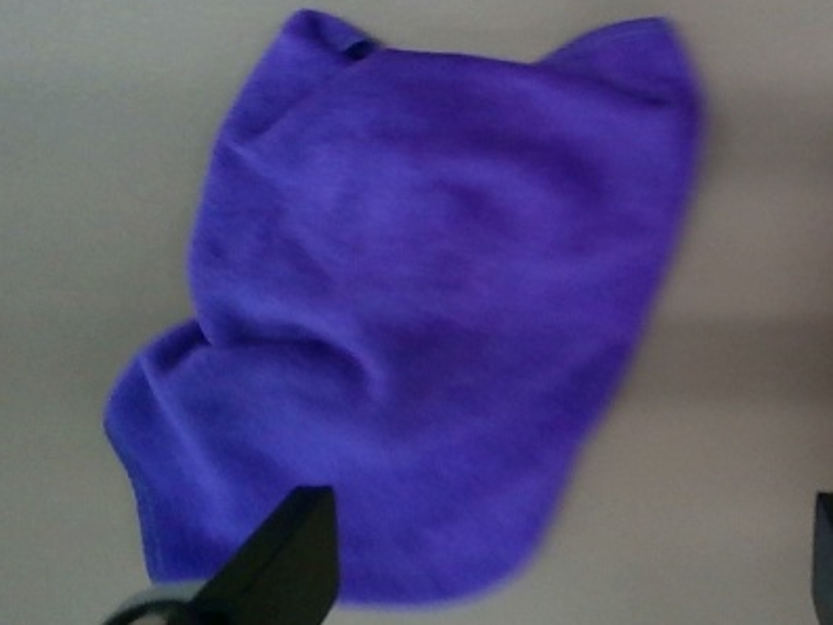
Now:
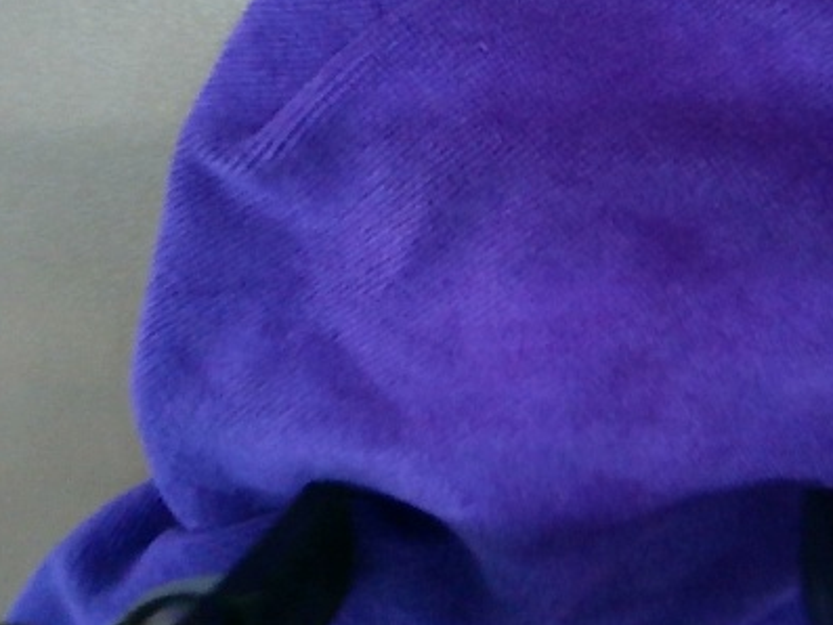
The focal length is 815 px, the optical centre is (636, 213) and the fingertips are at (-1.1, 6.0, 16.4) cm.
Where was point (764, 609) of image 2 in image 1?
[525, 394]
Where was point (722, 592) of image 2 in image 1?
[502, 384]
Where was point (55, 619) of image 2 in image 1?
[142, 389]
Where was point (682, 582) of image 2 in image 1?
[481, 377]
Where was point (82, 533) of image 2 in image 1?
[155, 343]
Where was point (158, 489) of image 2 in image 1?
[197, 321]
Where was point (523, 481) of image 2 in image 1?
[393, 316]
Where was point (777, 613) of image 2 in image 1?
[531, 396]
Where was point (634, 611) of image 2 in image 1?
[456, 396]
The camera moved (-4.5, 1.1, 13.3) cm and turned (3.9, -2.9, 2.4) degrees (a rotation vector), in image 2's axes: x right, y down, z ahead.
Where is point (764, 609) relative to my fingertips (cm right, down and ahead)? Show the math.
Match in image 1: (525, 394)
Lens distortion: small
With the camera's turn undone = (525, 394) rotated by (-3.9, 2.9, -2.4) degrees = (574, 456)
Disparity in x = 574 − 764 = -190 px
Pixels from centre = 574 − 636 = -62 px
Depth = (focal length × move right − pixels from centre × move ahead) ÷ disparity = (815 × (-4.5) − (-62) × 13.3) ÷ (-190) = (-3667.5 − (-824.6)) ÷ (-190) = -2842.9 ÷ (-190) = 15.0 cm
Right of the camera = (x − centre x) × depth ÷ focal length = (764 − 636) × 15.0 ÷ 815 = 2.4 cm
Down from the camera = (y − centre y) × depth ÷ focal length = (609 − 213) × 15.0 ÷ 815 = 7.3 cm
Offset = (right, down, depth) − fingertips = (2.4, 7.3, 15.0) − (-1.1, 6.0, 16.4) = (3.5, 1.3, -1.4) cm
Between the fingers? maybe
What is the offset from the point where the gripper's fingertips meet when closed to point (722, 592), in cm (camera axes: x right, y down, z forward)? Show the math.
Match in image 1: (502, 384)
Lens distortion: small
With the camera's turn undone = (502, 384) rotated by (-3.9, 2.9, -2.4) degrees = (551, 446)
Disparity in x = 551 − 722 = -171 px
Pixels from centre = 551 − 636 = -85 px
Depth = (focal length × move right − pixels from centre × move ahead) ÷ disparity = (815 × (-4.5) − (-85) × 13.3) ÷ (-171) = (-3667.5 − (-1130.5)) ÷ (-171) = -2537 ÷ (-171) = 14.8 cm
Right of the camera = (x − centre x) × depth ÷ focal length = (722 − 636) × 14.8 ÷ 815 = 1.6 cm
Down from the camera = (y − centre y) × depth ÷ focal length = (592 − 213) × 14.8 ÷ 815 = 6.9 cm
Offset = (right, down, depth) − fingertips = (1.6, 6.9, 14.8) − (-1.1, 6.0, 16.4) = (2.7, 0.9, -1.6) cm
Between the fingers? maybe
